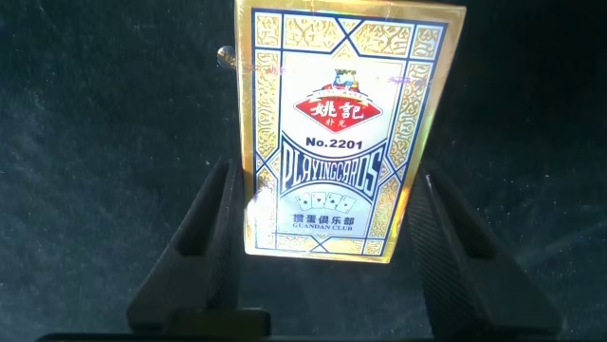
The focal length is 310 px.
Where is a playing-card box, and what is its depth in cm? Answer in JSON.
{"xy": [344, 61], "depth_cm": 9.0}
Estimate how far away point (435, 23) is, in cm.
8.4
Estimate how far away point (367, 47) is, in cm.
8.8
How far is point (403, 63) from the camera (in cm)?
9.0
